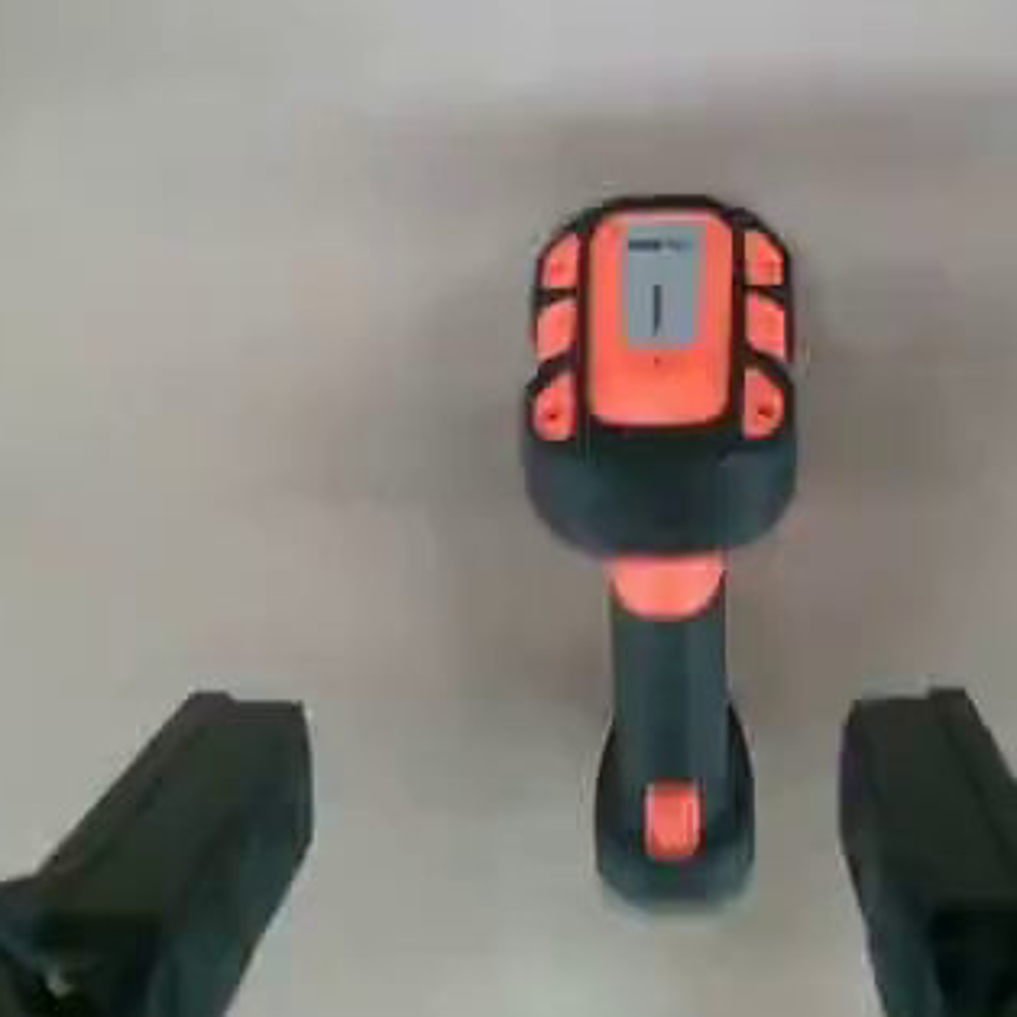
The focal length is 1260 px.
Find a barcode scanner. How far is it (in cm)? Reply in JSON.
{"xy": [659, 425], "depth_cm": 29.9}
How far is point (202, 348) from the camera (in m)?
0.385
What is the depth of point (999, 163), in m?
0.360
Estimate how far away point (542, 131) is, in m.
0.361
